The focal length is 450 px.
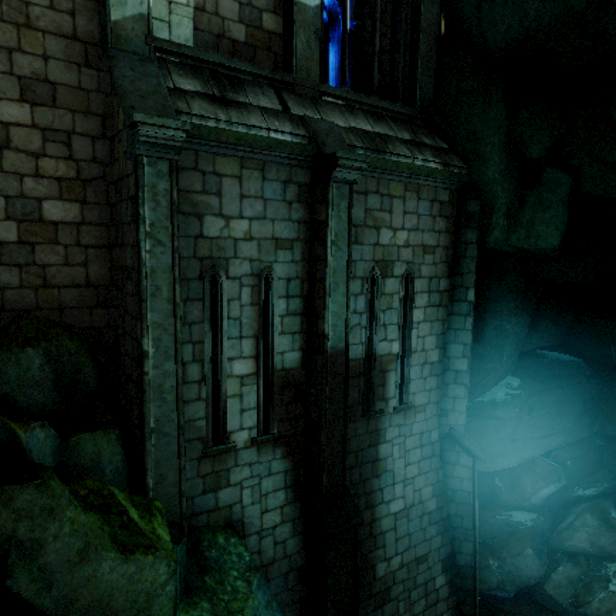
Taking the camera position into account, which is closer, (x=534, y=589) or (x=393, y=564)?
(x=393, y=564)

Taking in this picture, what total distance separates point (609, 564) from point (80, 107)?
19451 mm

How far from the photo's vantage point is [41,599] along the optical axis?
12.8 ft

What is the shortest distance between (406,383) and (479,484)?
9227mm

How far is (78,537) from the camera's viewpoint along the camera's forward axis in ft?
13.9

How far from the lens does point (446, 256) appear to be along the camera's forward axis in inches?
409

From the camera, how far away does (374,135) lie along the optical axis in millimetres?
8964

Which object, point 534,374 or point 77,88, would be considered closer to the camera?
point 77,88

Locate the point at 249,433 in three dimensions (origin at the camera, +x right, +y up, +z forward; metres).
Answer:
(-1.05, -2.26, 8.05)

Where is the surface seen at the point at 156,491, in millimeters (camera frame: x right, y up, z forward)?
(-2234, -2733, 6667)

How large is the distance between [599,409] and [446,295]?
9160 mm

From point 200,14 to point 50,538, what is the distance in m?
8.00

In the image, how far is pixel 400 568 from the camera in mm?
10186

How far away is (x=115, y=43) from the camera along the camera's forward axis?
6.85 meters

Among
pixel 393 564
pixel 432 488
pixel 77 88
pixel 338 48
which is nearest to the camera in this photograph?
pixel 77 88

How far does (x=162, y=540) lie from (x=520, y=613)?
15.8 m

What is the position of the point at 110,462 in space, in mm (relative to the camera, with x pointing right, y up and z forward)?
(-2669, -2091, 6109)

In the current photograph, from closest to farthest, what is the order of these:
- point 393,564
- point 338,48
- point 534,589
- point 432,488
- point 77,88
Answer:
point 77,88 → point 393,564 → point 432,488 → point 338,48 → point 534,589

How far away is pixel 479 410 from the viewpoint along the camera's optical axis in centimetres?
1397

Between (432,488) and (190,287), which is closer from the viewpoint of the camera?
(190,287)

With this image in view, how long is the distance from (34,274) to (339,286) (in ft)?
15.8

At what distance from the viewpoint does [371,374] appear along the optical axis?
9571 mm

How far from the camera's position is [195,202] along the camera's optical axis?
23.4ft
